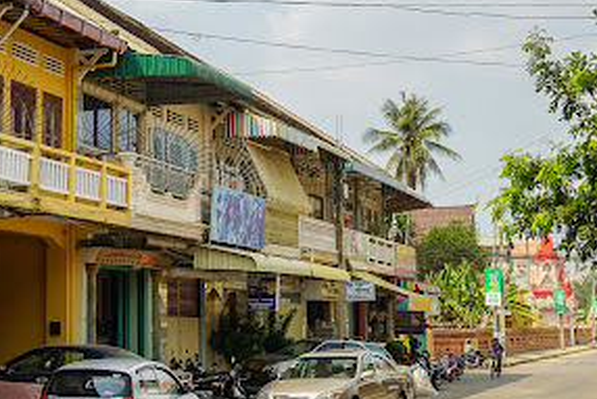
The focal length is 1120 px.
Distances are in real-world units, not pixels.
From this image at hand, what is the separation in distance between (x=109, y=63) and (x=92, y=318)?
18.2 ft

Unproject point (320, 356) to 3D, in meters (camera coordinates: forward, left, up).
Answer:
(21.77, -0.40, -2.97)

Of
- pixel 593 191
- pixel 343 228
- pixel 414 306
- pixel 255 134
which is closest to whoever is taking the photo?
pixel 593 191

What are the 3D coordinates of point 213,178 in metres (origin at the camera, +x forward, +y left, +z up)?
(31.55, 2.38, 0.59)

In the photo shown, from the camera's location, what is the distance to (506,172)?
56.6 feet

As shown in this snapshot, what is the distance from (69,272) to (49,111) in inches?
134

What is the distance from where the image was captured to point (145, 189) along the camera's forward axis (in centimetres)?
2345

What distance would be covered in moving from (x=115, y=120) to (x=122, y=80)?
942mm

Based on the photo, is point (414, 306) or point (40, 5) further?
point (414, 306)

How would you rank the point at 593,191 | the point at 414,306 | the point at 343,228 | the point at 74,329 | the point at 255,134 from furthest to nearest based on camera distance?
1. the point at 414,306
2. the point at 343,228
3. the point at 255,134
4. the point at 74,329
5. the point at 593,191

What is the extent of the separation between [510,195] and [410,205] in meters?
35.8

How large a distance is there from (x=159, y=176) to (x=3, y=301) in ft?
17.3

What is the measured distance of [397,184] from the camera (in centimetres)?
4454

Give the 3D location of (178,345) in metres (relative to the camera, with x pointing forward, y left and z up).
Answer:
(29.74, 3.18, -3.84)

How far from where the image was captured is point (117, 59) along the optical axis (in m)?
24.1

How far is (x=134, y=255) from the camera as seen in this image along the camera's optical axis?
25313 mm

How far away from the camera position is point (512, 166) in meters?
17.3

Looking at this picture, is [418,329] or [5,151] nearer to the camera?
[5,151]

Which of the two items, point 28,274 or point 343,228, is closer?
point 28,274

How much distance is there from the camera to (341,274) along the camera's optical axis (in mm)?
33900

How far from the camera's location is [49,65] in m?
22.8

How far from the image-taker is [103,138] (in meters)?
25.2

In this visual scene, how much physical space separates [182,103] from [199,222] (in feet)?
11.5
